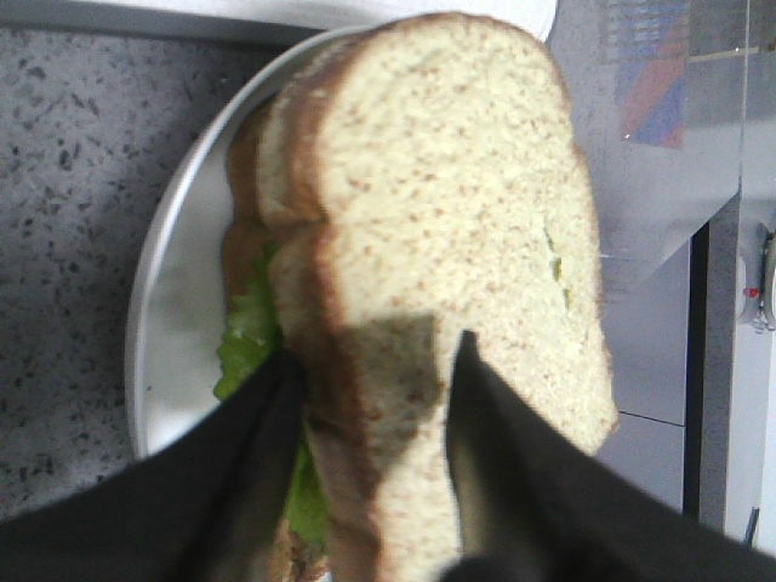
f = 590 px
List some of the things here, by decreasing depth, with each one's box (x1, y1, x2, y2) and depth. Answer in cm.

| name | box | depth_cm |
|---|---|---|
| white plate | [125, 28, 364, 458] | 14.3 |
| sandwich | [217, 13, 617, 582] | 12.8 |

